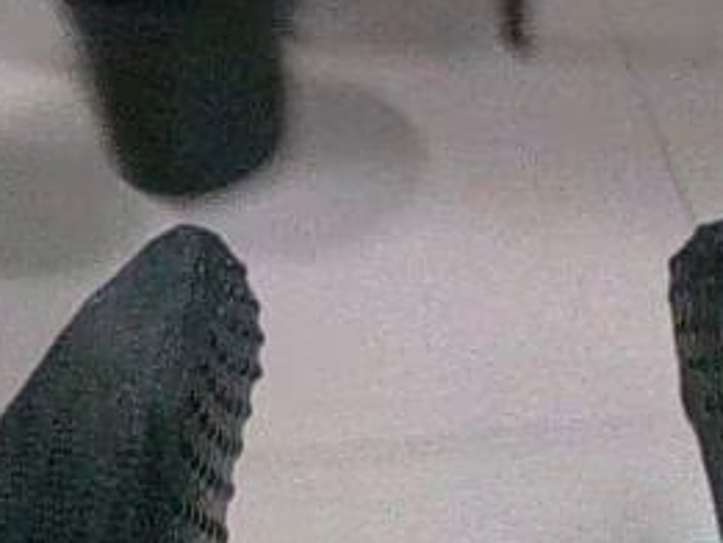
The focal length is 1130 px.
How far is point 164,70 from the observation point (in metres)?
0.979

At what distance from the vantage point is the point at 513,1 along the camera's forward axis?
1.208 meters

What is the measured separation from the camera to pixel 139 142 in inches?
42.09

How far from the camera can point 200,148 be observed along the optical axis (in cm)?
106.9

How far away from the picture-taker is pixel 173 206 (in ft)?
3.696
